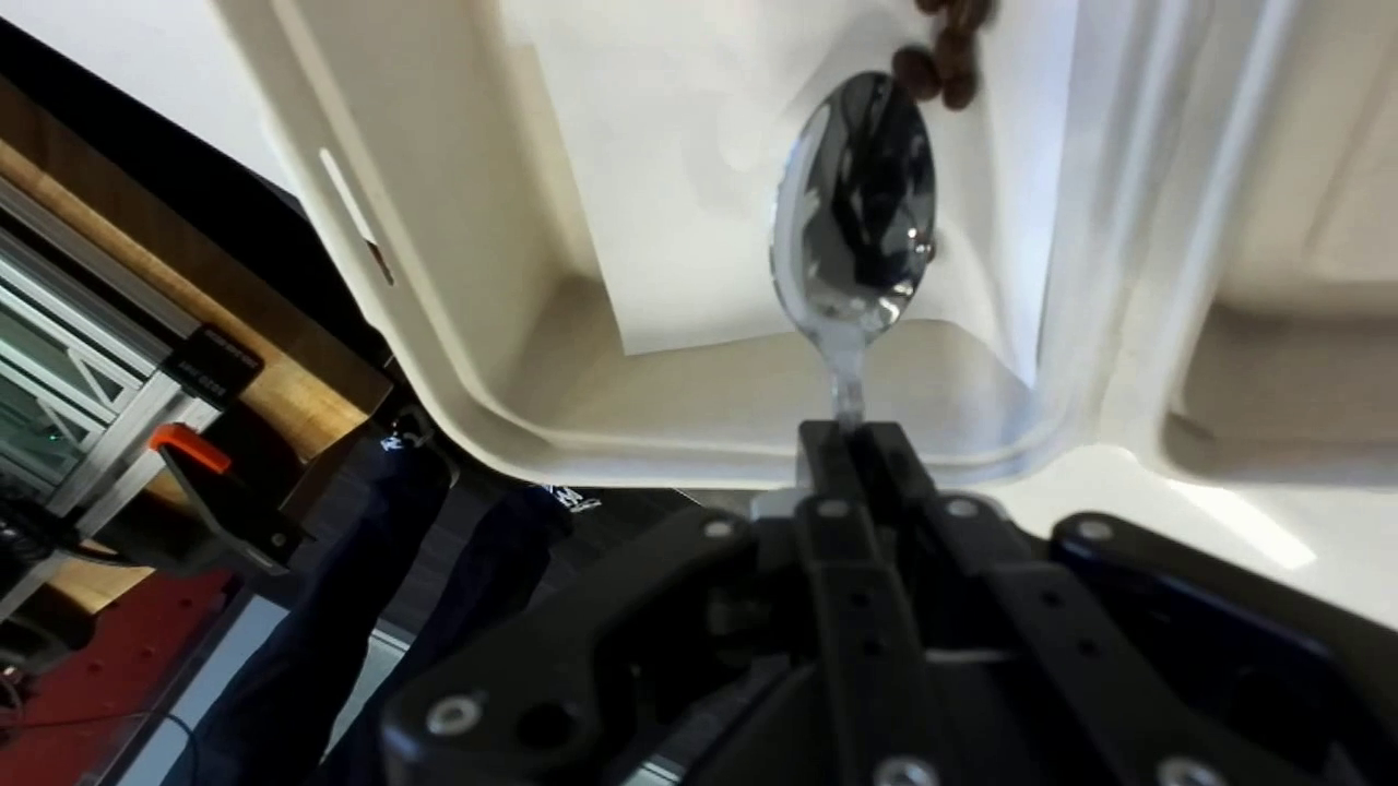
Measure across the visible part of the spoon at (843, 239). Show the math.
Actual span ≈ 3.3 cm
Edge pixels: (772, 233), (933, 247)
Span in pixels = √((933 − 772)² + (247 − 233)²) = 162 px
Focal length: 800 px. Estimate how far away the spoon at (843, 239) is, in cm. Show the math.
Distance = focal length × actual span / span in pixels = 800 × 3.3 / 162 = 16.3 cm
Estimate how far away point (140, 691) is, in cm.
252.9
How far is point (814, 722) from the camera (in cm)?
8.2
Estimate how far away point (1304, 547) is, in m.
0.238
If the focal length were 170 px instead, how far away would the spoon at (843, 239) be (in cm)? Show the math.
Distance = focal length × actual span / span in pixels = 170 × 3.3 / 162 = 3.5 cm
